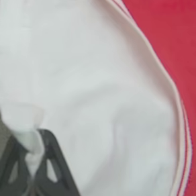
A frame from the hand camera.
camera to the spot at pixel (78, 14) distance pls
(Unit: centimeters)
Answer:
That's 18.7cm.
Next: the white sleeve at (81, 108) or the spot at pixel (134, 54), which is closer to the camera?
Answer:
The white sleeve at (81, 108), by the look of it.
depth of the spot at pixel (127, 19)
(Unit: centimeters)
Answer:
Around 19.7cm.
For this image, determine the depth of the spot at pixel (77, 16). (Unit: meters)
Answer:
I'd say 0.186m.
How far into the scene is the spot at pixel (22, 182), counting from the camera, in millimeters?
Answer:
Estimated at 79mm.
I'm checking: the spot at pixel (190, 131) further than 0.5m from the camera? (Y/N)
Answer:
N
